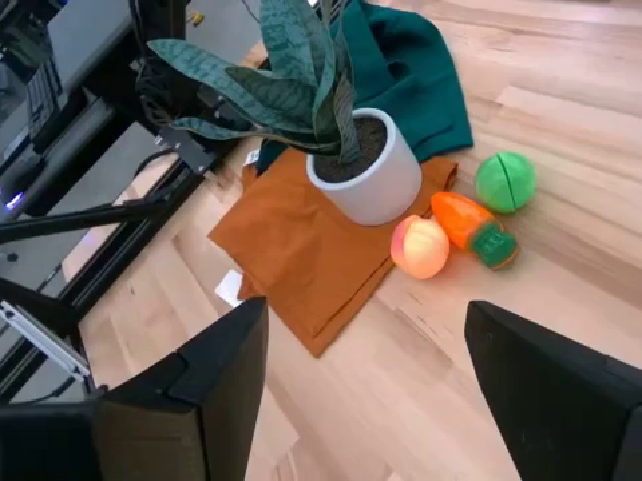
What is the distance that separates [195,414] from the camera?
5.8cm

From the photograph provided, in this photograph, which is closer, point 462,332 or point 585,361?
point 585,361

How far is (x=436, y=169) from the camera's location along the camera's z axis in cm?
43.8

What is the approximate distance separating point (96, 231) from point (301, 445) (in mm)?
562

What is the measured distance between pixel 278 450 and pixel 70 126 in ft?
2.764

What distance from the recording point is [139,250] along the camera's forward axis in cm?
66.3

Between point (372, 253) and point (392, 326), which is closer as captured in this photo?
point (392, 326)

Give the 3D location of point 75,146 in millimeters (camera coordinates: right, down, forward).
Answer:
(-497, -191, 871)

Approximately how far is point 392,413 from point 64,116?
0.917 meters

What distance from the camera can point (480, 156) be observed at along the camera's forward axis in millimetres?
425

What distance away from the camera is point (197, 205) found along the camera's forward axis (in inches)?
25.41

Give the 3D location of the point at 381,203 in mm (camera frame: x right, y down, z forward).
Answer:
(59, -36, 420)

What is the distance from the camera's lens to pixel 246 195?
1.778ft

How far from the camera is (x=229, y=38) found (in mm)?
3042

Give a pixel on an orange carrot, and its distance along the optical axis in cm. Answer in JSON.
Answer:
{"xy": [470, 219], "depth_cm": 35.6}

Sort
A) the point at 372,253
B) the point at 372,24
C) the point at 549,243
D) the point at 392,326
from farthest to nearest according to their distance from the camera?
the point at 372,24 → the point at 372,253 → the point at 392,326 → the point at 549,243

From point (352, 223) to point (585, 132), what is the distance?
0.754ft

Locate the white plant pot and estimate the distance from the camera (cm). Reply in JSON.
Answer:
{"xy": [364, 169], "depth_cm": 40.1}

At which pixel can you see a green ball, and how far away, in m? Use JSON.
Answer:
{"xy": [506, 181], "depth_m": 0.349}

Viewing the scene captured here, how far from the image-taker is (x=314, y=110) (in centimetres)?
33.4

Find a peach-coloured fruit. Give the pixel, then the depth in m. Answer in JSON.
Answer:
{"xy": [417, 247], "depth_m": 0.362}
